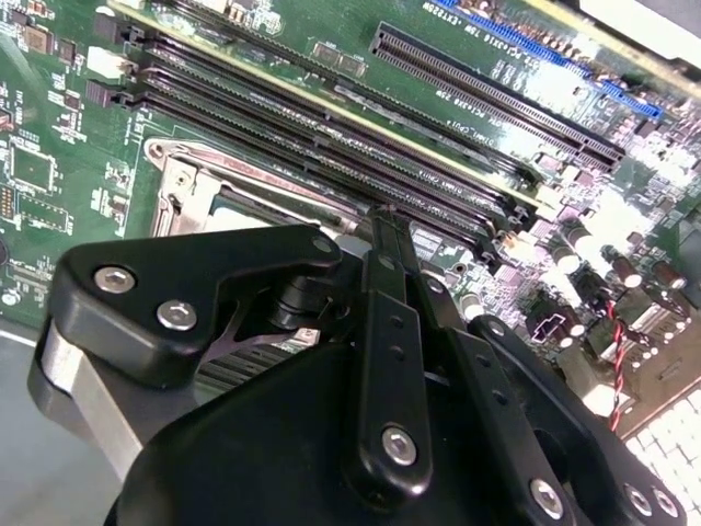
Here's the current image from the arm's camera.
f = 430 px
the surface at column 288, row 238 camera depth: 0.11 metres
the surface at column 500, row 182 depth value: 0.15 metres
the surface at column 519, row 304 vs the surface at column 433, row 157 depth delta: 0.03 metres
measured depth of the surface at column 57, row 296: 0.07 metres
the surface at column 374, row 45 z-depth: 0.13 metres
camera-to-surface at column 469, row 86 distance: 0.13 metres
